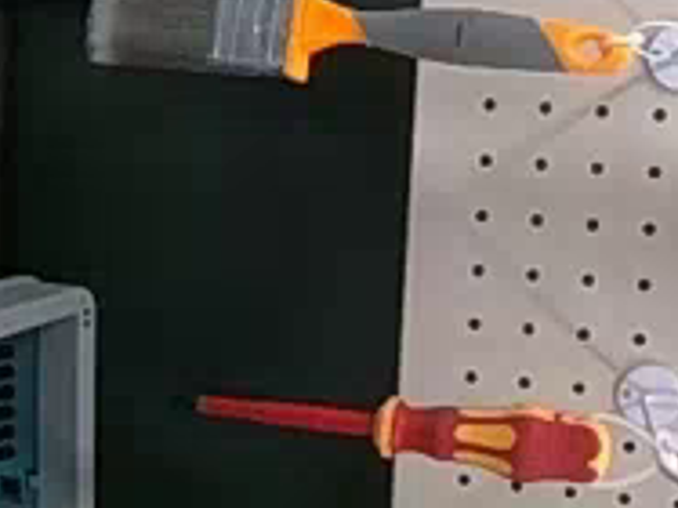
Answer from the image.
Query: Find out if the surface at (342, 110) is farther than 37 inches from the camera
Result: No.
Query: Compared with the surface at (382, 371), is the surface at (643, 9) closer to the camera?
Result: Yes.
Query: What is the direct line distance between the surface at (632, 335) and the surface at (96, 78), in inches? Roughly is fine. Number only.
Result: 13
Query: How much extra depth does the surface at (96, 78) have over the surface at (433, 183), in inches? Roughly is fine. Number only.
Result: 3
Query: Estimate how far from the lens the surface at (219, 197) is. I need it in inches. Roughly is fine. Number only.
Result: 19
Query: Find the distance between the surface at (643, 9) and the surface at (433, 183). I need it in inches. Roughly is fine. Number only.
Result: 5
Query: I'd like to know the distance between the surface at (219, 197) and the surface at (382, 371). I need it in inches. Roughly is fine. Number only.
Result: 5
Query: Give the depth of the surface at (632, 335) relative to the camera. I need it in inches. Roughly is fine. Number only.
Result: 15
